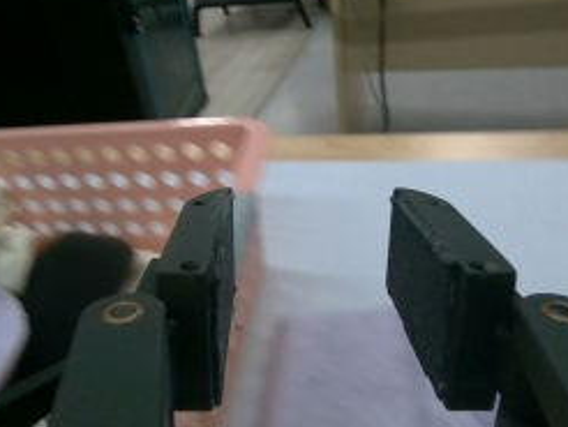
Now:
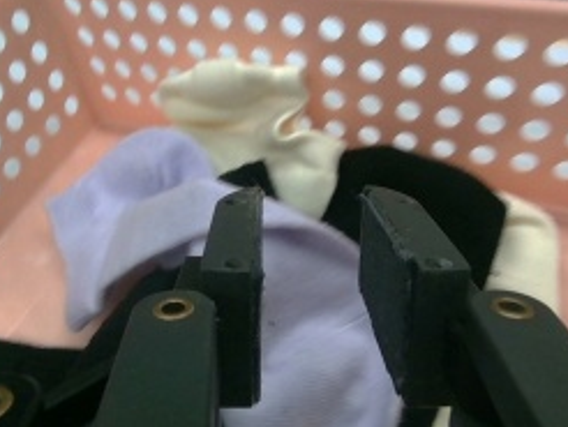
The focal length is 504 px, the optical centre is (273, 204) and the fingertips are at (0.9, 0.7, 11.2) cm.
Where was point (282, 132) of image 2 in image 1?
out of view
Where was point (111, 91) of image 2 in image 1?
out of view
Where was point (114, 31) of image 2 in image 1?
out of view
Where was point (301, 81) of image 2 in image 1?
[5, 195]
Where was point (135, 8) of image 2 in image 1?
out of view
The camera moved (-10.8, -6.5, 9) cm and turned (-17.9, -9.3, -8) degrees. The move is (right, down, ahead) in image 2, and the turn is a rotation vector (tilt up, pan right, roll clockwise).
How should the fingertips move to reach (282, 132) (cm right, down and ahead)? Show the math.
In image 1: out of view, so can't triangulate
Depth by eye ≈ 20.1 cm
Right of the camera = (x - centre x) · depth / focal length = (282 - 273) · 20.1 / 504 = 0.4 cm
Down from the camera = (y - centre y) · depth / focal length = (132 - 204) · 20.1 / 504 = -2.9 cm
From the fingertips = (right, down, depth) - fingertips = (0.4, -2.9, 20.1) - (0.9, 0.7, 11.2) = (-0.5, -3.6, 8.9) cm
Between the fingers? no
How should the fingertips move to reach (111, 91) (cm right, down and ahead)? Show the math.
In image 1: out of view, so can't triangulate
Depth by eye ≈ 24.7 cm
Right of the camera = (x - centre x) · depth / focal length = (111 - 273) · 24.7 / 504 = -7.9 cm
Down from the camera = (y - centre y) · depth / focal length = (91 - 204) · 24.7 / 504 = -5.5 cm
From the fingertips = (right, down, depth) - fingertips = (-7.9, -5.5, 24.7) - (0.9, 0.7, 11.2) = (-8.8, -6.2, 13.5) cm
Between the fingers? no
